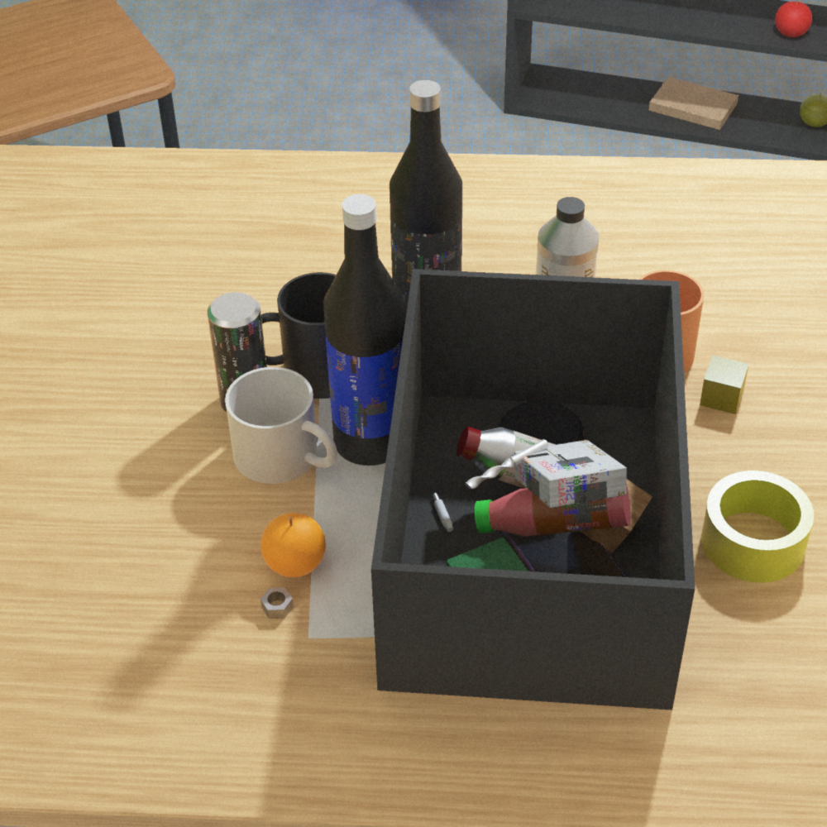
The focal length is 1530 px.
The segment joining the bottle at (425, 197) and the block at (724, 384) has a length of 0.4 m.
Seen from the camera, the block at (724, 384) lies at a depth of 1.6 m.
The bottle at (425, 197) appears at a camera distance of 1.5 m.
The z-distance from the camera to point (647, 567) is 1.4 m.
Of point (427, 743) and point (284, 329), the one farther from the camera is point (284, 329).
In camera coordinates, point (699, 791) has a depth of 1.3 m.
